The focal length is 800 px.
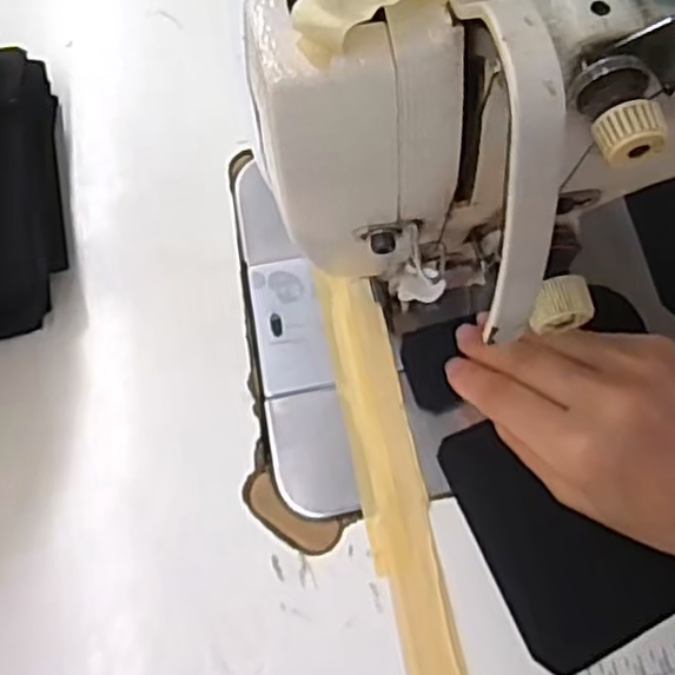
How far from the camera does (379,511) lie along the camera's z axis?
1.131 ft

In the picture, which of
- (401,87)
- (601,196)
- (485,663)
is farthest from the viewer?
(485,663)

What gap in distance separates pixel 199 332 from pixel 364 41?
22.7 centimetres

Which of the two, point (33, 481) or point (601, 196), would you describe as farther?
point (33, 481)

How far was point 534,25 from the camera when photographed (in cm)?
13.3

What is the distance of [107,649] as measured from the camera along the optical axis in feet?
1.102

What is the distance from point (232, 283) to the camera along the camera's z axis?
379mm

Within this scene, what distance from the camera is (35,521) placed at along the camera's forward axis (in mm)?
351

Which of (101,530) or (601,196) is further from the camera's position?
(101,530)

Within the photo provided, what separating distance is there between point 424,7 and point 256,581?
0.801ft

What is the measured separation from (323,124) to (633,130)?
0.221ft

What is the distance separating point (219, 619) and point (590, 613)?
140 millimetres

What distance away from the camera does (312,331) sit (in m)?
0.370

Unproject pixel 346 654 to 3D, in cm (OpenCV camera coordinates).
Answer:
(0.4, 11.3, 33.0)

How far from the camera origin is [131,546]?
0.347m

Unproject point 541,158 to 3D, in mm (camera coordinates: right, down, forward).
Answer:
(37, -33, 140)

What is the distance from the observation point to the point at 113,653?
33.5 cm

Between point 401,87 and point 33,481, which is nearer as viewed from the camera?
point 401,87

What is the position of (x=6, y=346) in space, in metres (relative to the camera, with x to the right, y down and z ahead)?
(-0.145, 0.001, 0.369)

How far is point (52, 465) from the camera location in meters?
0.359

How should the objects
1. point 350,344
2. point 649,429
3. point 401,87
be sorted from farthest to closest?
point 350,344 > point 649,429 > point 401,87

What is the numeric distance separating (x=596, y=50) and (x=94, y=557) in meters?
0.278
